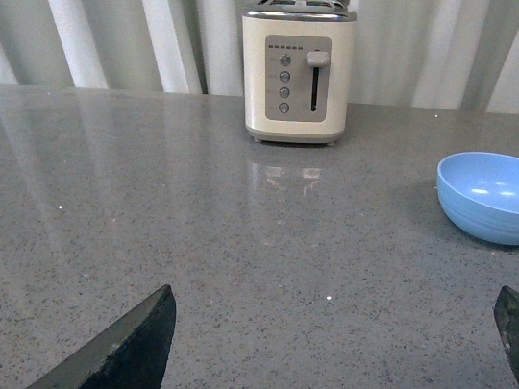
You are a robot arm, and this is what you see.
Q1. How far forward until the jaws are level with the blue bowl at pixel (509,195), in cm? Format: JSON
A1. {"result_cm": 30.5}

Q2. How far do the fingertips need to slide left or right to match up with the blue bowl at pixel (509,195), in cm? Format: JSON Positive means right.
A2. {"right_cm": 23.1}

